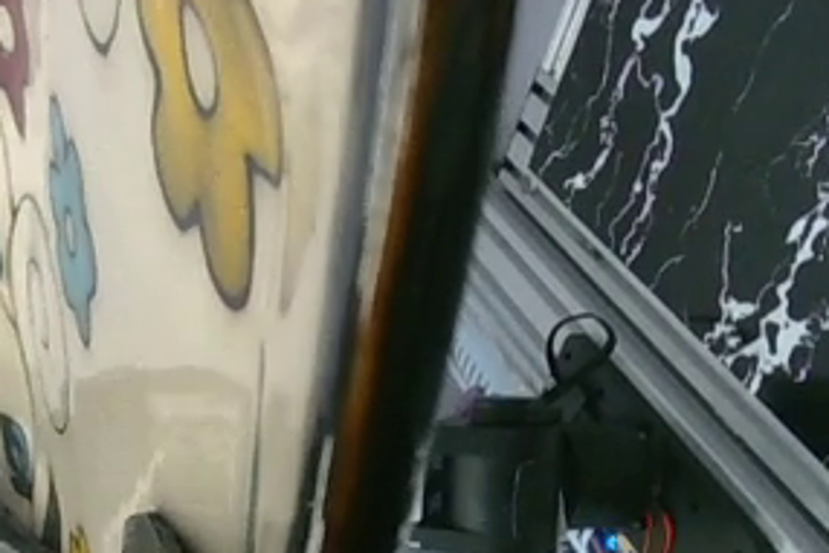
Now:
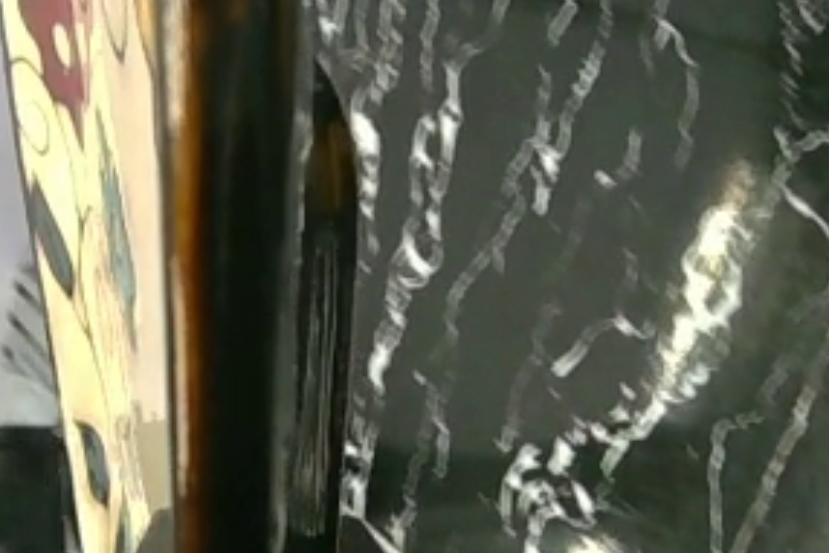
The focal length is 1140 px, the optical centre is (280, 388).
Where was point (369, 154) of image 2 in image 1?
out of view
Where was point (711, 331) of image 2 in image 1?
out of view
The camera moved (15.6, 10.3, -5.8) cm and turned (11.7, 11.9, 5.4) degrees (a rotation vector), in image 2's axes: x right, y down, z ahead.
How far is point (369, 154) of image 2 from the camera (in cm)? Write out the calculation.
In image 1: out of view, so can't triangulate
Estimated depth: about 56.4 cm
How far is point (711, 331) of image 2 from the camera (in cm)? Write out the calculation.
In image 1: out of view, so can't triangulate
Estimated depth: about 40.3 cm
